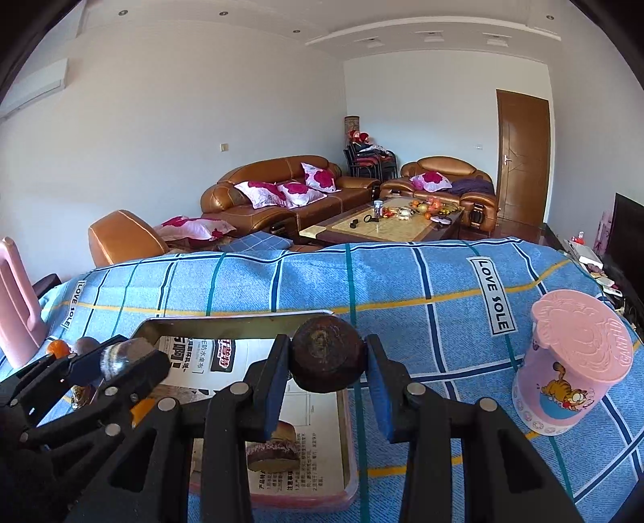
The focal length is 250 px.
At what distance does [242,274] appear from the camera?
0.266 meters

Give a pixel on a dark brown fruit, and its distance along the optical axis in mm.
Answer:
(328,362), 104 mm

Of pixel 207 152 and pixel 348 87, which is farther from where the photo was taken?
pixel 348 87

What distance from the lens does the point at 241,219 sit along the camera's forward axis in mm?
1823

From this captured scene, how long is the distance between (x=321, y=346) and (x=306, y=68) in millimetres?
4088

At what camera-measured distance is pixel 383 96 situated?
325.7 cm

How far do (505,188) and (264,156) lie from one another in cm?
353.7

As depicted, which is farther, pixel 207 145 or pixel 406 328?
pixel 207 145

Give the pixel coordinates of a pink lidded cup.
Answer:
(572, 362)

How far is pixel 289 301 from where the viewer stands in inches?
9.68

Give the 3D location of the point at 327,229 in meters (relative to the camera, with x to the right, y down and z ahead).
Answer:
(0.016, -0.288, 1.496)

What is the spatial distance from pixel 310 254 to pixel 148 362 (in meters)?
0.207

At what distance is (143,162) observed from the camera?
5.270 ft

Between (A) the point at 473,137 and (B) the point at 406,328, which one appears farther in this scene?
(A) the point at 473,137

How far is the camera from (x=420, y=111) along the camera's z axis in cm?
307.8

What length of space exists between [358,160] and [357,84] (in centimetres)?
162.8

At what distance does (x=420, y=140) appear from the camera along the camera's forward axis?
10.845 feet

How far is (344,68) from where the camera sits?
3.289 meters

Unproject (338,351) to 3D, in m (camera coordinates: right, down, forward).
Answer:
(0.006, 0.033, 0.106)
